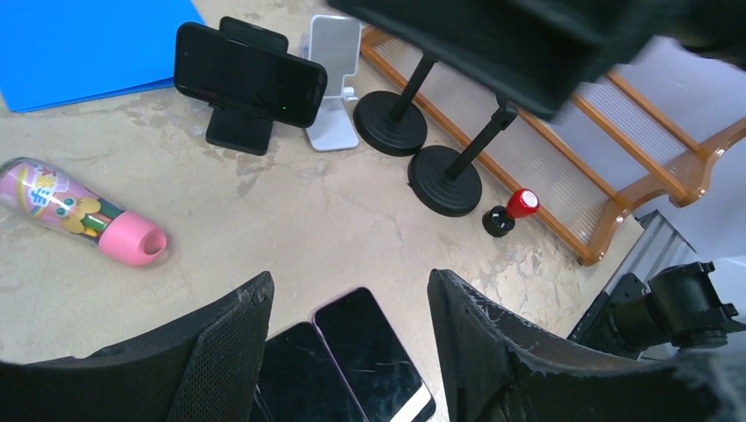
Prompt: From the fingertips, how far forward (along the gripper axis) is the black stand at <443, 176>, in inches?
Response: 12.2 inches

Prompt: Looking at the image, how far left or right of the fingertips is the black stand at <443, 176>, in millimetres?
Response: Right 98 millimetres

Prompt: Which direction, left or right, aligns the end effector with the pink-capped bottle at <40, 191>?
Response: Left

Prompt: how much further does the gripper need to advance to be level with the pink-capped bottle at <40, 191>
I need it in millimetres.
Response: 137 millimetres

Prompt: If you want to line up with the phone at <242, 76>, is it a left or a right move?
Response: Left

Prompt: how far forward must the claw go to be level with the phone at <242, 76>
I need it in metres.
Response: 0.286 metres

